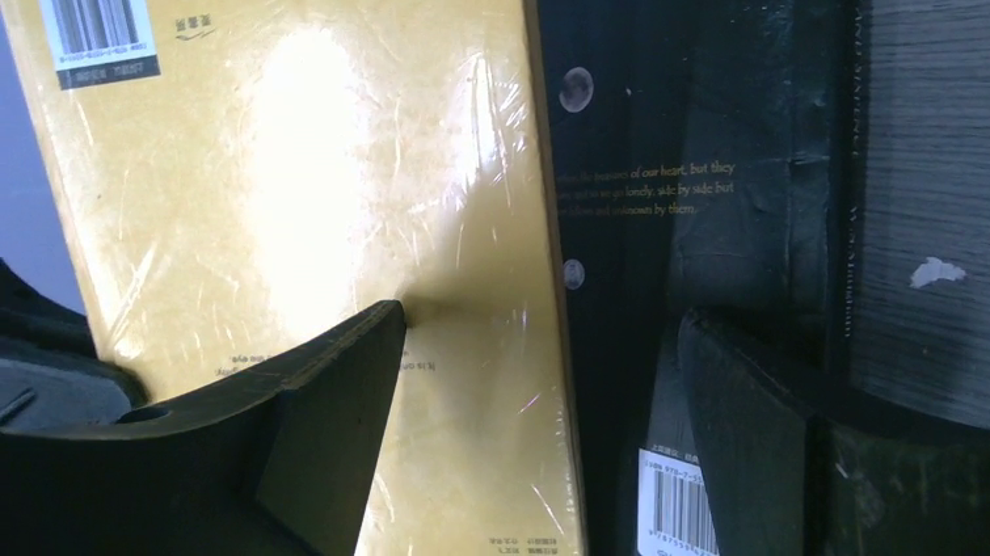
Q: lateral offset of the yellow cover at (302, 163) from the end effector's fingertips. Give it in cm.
6.2 left

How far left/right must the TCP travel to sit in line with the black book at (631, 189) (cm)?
2.7 right

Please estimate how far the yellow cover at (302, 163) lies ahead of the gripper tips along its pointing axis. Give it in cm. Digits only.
3.1

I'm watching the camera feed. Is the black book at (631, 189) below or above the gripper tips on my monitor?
above

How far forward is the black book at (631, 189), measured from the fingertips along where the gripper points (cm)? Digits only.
3.7

